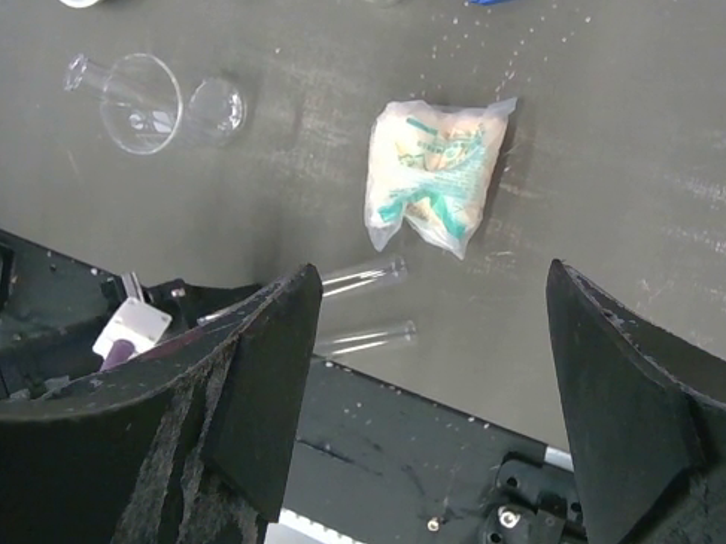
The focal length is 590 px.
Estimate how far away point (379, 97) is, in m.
0.369
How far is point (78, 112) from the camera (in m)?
0.434
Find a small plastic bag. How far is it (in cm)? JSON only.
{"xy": [433, 173], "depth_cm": 32.3}
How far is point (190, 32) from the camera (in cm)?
40.2
